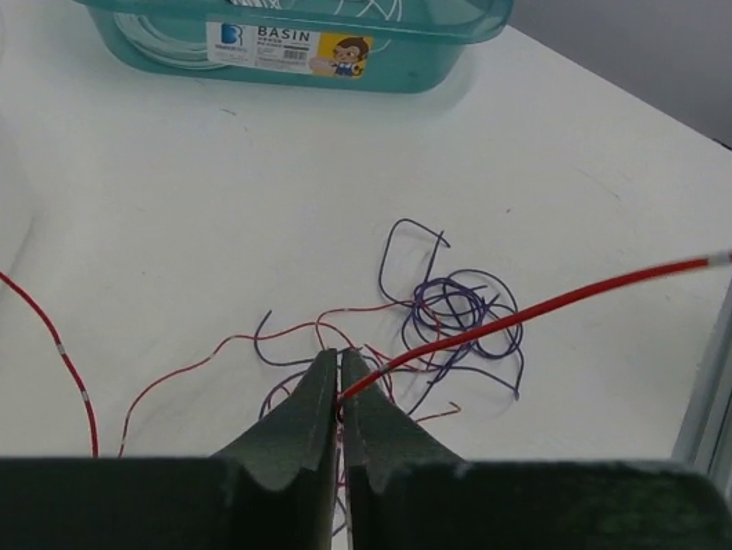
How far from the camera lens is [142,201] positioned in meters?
0.38

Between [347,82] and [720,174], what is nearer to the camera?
[347,82]

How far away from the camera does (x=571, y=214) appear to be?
453 mm

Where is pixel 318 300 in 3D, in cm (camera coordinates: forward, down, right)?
(36.7, 1.7, -3.2)

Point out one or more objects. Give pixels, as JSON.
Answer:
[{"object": "thin red cable", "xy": [550, 307]}, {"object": "see-through blue-green basin", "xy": [438, 60]}]

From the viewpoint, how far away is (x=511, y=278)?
40.8 cm

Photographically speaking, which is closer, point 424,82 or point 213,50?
point 213,50

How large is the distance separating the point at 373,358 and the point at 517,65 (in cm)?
34.8

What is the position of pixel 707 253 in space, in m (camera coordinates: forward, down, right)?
(0.464, -0.018, 0.287)

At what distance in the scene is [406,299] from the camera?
381mm

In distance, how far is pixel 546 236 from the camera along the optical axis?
436mm

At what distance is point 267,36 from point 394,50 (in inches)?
3.89

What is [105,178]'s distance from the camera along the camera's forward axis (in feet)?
1.26

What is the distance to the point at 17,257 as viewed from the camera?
0.34 meters

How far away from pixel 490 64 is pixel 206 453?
0.44 meters

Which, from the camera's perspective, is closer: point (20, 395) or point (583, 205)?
point (20, 395)

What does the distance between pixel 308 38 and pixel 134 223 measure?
18.7cm

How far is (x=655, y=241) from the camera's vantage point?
458 millimetres
